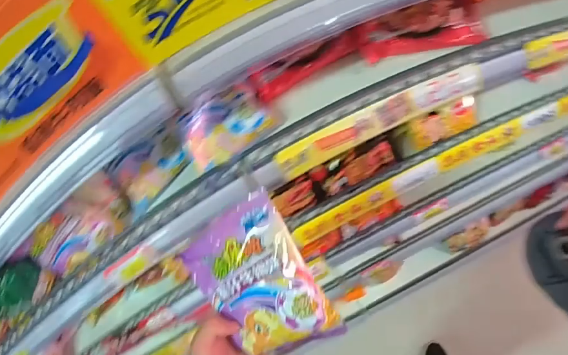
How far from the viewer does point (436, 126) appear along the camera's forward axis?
646mm

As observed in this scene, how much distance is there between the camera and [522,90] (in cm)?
68.1

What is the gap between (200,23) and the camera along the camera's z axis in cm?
32.1

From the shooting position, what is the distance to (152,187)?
52.1 centimetres

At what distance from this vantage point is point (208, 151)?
49.0 centimetres

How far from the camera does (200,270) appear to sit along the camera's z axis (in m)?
0.413

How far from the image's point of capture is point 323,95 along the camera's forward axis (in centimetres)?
49.9

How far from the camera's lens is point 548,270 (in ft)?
1.045
